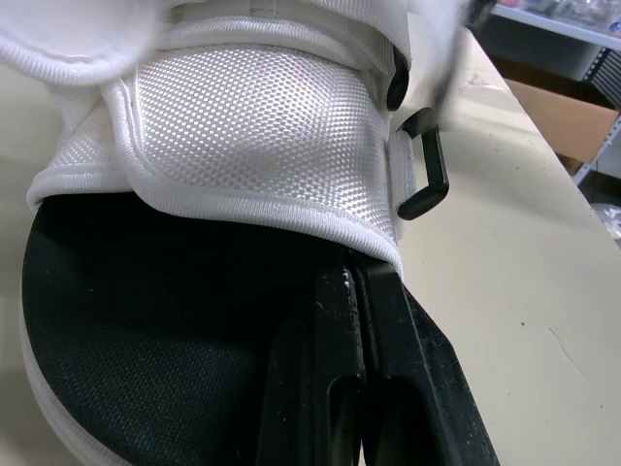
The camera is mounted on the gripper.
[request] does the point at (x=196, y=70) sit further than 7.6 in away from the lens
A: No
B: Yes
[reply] A
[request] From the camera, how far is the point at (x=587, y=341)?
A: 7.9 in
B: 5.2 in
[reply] B
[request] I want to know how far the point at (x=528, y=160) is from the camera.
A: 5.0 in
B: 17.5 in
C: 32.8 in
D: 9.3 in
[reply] D
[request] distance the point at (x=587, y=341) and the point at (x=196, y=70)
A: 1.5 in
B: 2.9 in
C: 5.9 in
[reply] C
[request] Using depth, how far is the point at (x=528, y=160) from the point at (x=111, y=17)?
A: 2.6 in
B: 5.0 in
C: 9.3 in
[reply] C
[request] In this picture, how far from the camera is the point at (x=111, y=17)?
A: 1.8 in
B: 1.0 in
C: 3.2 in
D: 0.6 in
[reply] C
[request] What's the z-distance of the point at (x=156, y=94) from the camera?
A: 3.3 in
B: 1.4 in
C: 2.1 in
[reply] A
